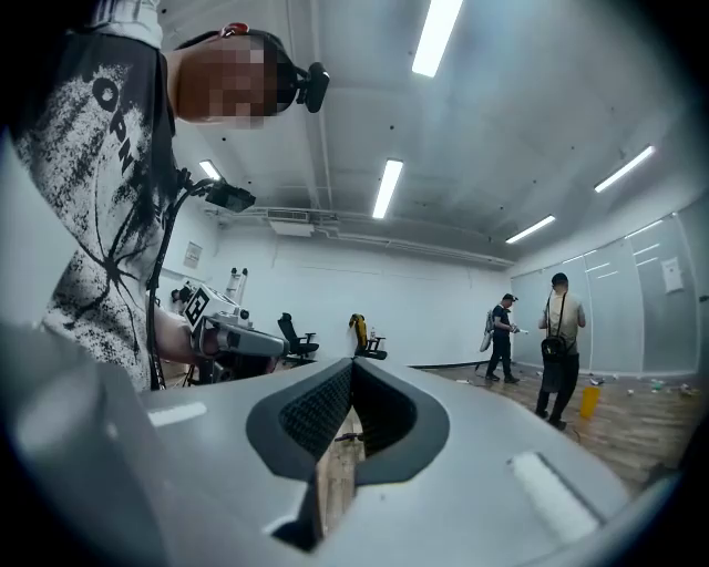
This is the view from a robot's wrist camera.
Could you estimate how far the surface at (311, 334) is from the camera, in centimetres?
349.9
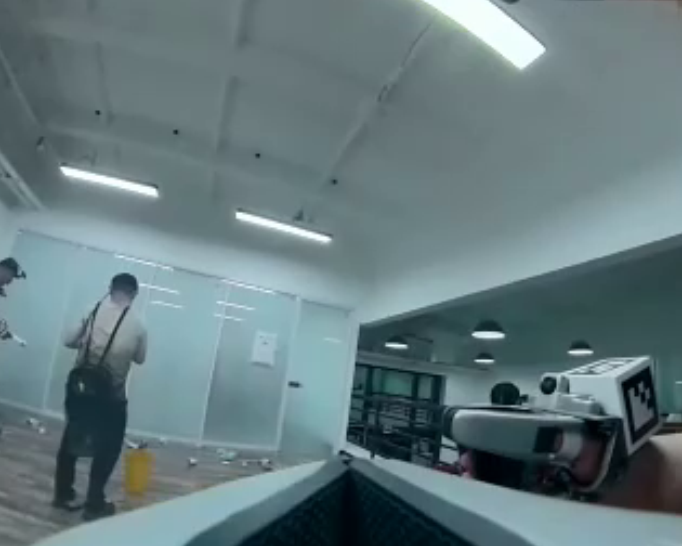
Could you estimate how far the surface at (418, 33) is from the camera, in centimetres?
236.2
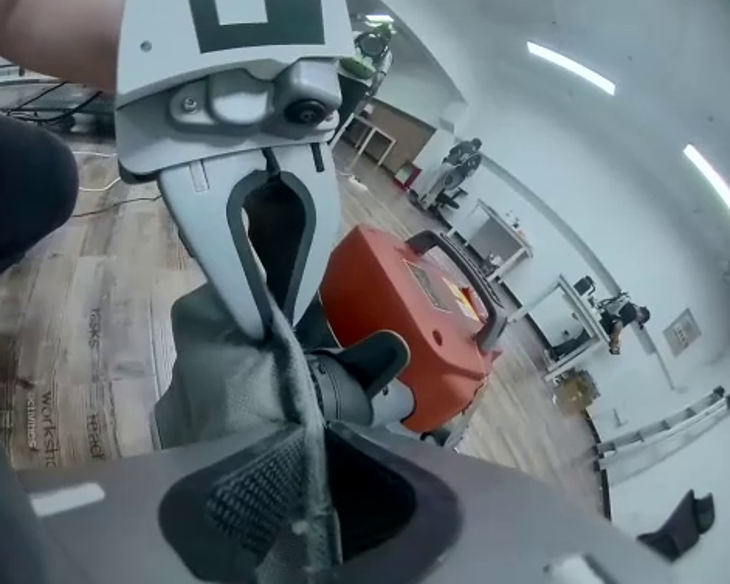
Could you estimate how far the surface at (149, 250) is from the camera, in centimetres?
48.7
